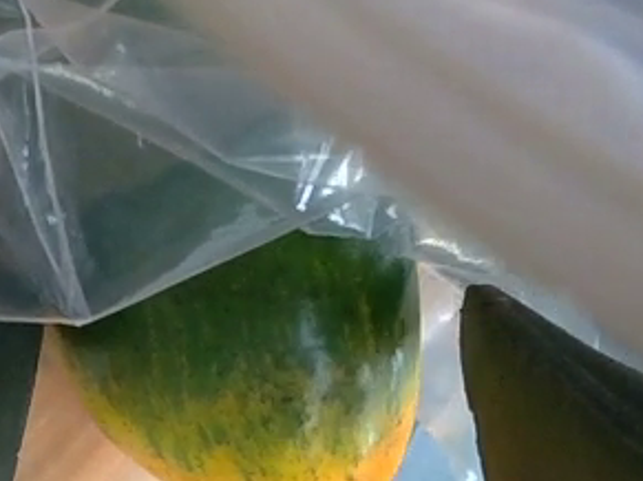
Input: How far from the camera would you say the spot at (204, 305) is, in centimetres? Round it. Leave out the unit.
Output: 12
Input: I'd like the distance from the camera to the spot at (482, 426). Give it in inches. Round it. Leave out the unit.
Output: 5
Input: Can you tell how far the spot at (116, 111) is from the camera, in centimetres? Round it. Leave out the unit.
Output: 11
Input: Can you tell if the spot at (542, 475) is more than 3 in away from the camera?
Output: Yes
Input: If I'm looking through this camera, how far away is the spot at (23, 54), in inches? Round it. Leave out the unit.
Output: 4
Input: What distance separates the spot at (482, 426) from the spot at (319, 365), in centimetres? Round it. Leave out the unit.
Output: 3
